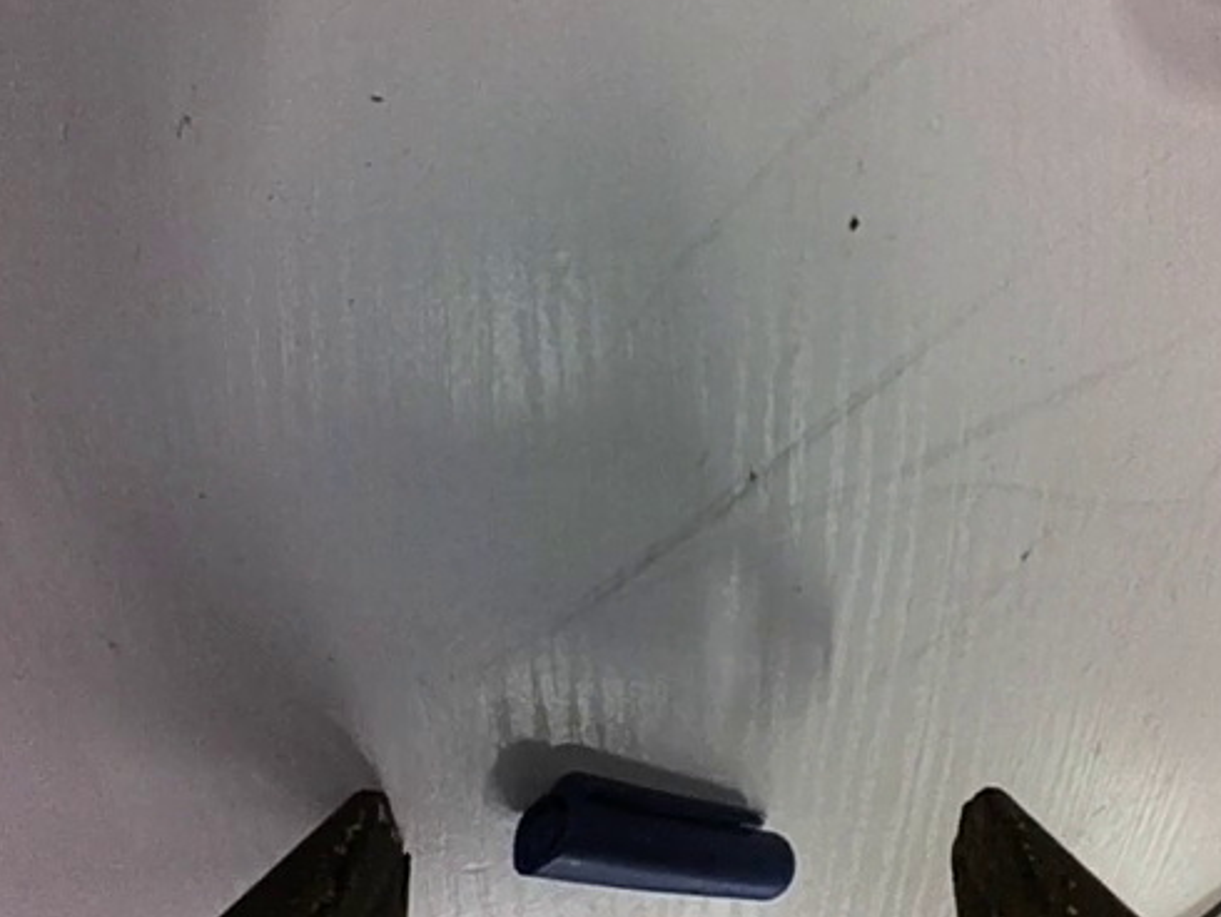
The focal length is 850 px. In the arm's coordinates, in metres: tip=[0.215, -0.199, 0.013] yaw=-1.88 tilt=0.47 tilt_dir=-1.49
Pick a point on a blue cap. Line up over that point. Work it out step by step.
Blue cap: at (656, 843)
Spot straight below the gripper: (639, 756)
Offset right in the picture: about -0.001 m
Offset up in the picture: about -0.010 m
Picture right, in the arm's axes = (cos(yaw), sin(yaw)) = (cos(-1.88), sin(-1.88)) = (-0.304, -0.953)
Picture up, in the arm's axes = (-sin(yaw), cos(yaw)) = (0.953, -0.304)
Move = offset right * picture right + offset up * picture up = -0.001 * (-0.304, -0.953) + (-0.010) * (0.953, -0.304) = (-0.009, 0.004) m
New position = tip + move = (0.215, -0.199) + (-0.009, 0.004) = (0.206, -0.195) m
Length of the move = sqrt((-0.009)^2 + 0.004^2) = 0.010 m
Lined up before moving (within 0.02 m)? 0.010 < 0.02, so yes
